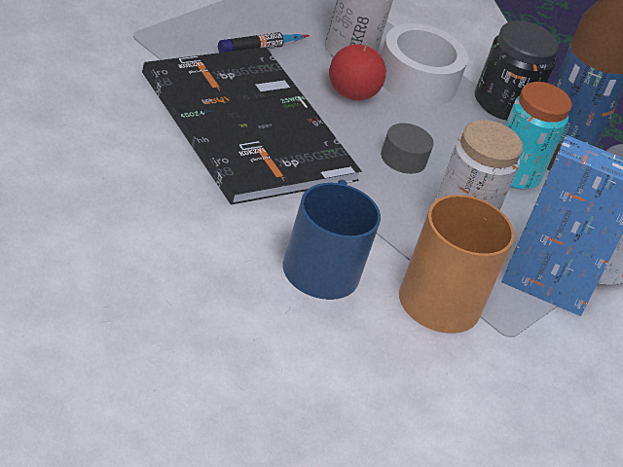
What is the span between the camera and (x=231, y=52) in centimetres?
162.8

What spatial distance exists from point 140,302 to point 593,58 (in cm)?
58.0

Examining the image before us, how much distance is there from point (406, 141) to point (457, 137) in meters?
0.105

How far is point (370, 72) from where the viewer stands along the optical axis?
62.80 inches

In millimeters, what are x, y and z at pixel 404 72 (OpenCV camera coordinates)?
(111, -193, 1639)

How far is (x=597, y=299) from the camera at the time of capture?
4.822 ft

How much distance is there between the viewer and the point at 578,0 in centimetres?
346.7

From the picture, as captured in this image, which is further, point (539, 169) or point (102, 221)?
point (539, 169)

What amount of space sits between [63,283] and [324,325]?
0.842 feet

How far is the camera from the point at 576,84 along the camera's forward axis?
1.544 metres

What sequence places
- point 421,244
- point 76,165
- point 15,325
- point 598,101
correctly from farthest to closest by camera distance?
1. point 598,101
2. point 76,165
3. point 421,244
4. point 15,325

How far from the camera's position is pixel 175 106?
152.5 centimetres

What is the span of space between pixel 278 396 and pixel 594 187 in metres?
0.373

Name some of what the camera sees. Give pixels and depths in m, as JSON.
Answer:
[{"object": "marker", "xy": [258, 41], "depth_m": 1.655}]

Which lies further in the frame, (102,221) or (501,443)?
(102,221)

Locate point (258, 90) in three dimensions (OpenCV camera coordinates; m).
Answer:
(-0.061, -0.165, 1.582)

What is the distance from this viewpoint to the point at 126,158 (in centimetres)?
146.6

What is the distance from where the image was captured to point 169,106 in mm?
1533
